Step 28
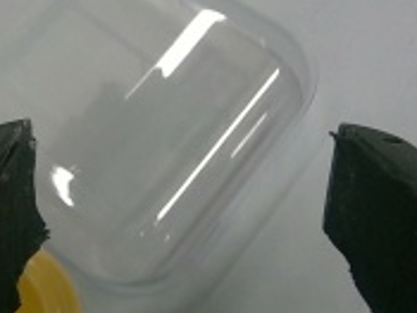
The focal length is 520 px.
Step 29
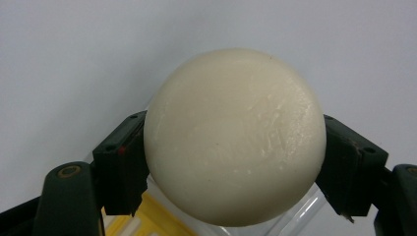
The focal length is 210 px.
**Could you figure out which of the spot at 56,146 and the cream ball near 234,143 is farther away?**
the spot at 56,146

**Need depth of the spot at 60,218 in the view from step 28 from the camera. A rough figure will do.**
16 cm

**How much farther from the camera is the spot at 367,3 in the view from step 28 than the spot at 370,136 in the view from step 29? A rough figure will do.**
3 cm

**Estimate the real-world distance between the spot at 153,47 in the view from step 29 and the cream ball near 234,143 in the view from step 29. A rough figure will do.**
13 cm

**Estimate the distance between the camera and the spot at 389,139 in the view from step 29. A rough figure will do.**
16 cm

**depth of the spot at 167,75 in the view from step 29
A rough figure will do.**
17 cm

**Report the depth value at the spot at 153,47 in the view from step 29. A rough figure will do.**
17 cm

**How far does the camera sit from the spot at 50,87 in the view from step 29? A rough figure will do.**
17 cm

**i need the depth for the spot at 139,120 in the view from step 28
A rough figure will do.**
17 cm

